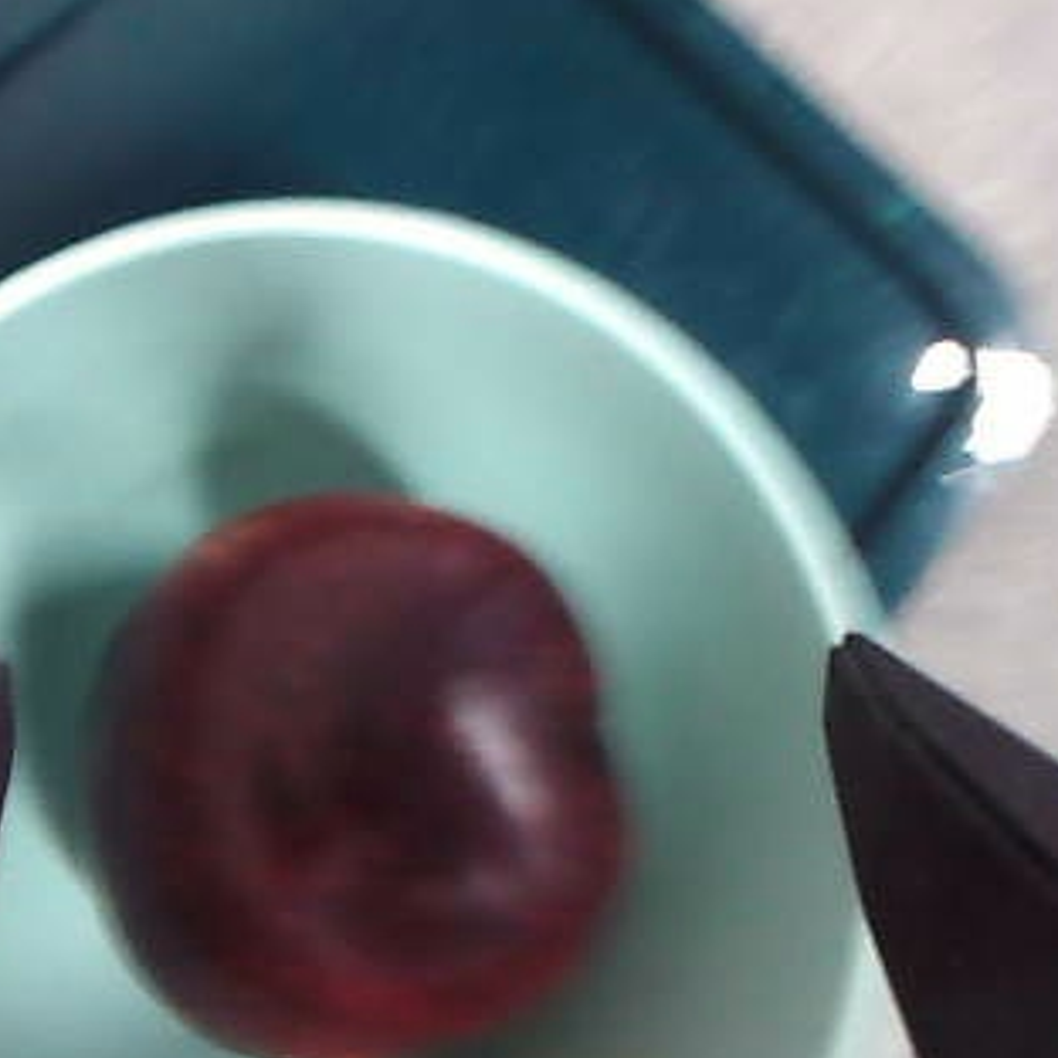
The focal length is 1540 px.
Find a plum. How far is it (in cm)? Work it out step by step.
Position in the image: (361, 778)
Edges: (292, 504), (410, 1051)
Size in pixels = √((410 - 292)² + (1051 - 504)²) = 560 px
True size ≈ 6.0 cm
Distance = focal length × true size / size in pixels = 1540 × 6.0 / 560 = 16.5 cm
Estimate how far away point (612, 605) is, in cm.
20.3
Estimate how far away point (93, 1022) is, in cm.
19.3
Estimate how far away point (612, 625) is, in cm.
20.4
